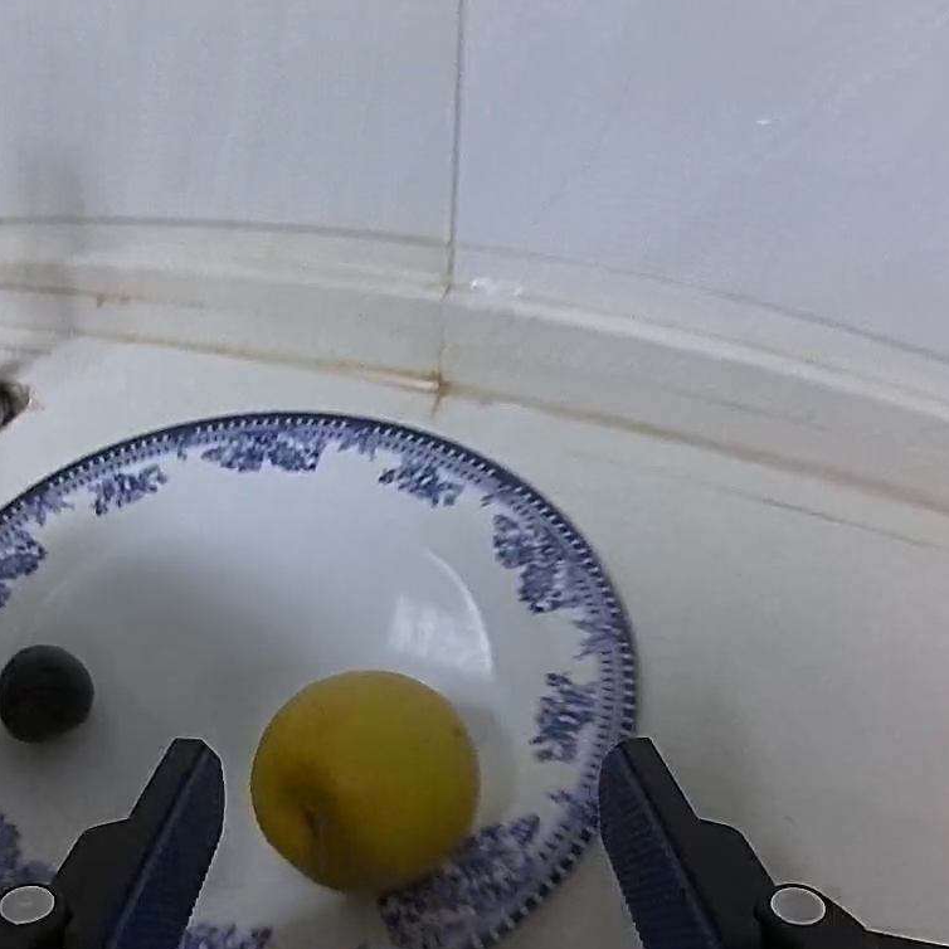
Which is physically smaller: the big yellow fruit at pixel [361, 778], or the dark fruit at pixel [44, 690]? the dark fruit
left or right: which way does the dark fruit at pixel [44, 690] go to reach the big yellow fruit at pixel [361, 778]? right
in this photo, which way does the dark fruit at pixel [44, 690] have to slide to end up at the blue-and-white patterned plate at pixel [564, 582]: right or left? right
Which way does the blue-and-white patterned plate at pixel [564, 582] need to move relative to the camera to reach the big yellow fruit at pixel [361, 778], farther or closer? closer
In this photo, would you say the big yellow fruit at pixel [361, 778] is down or up from the blue-and-white patterned plate at pixel [564, 582]? down
